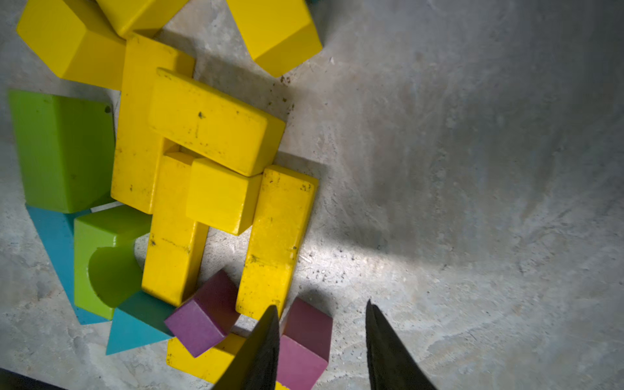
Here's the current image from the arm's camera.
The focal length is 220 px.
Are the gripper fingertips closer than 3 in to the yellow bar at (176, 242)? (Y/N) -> N.
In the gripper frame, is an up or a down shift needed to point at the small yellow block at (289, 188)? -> Up.
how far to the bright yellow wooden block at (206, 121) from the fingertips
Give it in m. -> Approximately 0.100 m.
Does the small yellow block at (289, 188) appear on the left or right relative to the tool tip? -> Left.
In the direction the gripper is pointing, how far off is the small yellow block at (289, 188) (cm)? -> Approximately 4.6 cm.
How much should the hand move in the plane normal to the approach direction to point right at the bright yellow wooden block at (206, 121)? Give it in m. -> Left by 0.055 m; up by 0.069 m.
